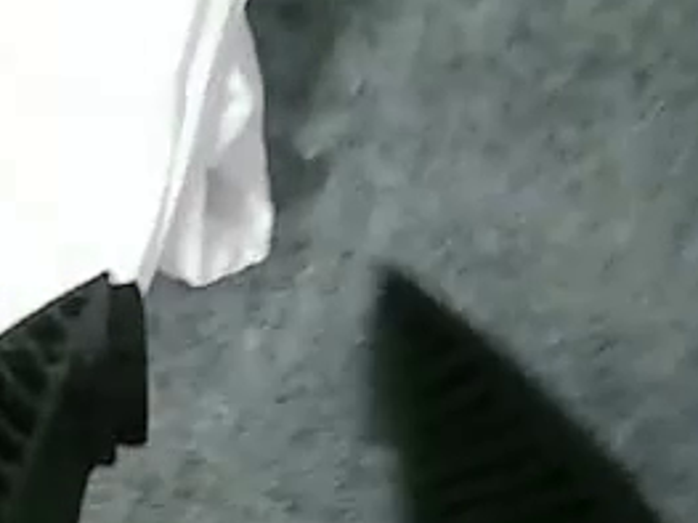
Is the camera closer to the spot at (266, 269) than to the spot at (126, 25)? -> No.
How far into the scene is the spot at (356, 197), counting from the camera? Give it in mm. Just the number. -> 189
Where along the depth axis is the spot at (640, 311), counting from the camera? Give it in mm. Just the number. -> 203
What is the depth value of the spot at (237, 46)? Give it in mm. Just the number. -> 169
hey which is further back, the spot at (80, 460) or the spot at (303, 463) -> spot at (303, 463)
What's the distance between the spot at (303, 463) and the spot at (80, 460)? Give it in mm. Just the number. -> 99
